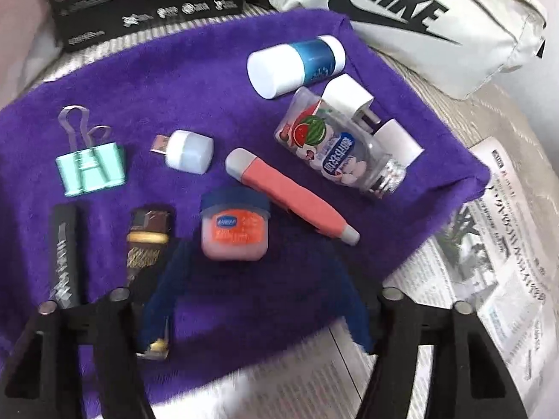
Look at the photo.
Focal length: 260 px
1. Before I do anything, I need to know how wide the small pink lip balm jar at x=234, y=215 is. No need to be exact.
roughly 3 centimetres
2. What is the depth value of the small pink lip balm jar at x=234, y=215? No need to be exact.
roughly 13 centimetres
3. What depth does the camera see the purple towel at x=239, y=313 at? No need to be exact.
roughly 12 centimetres
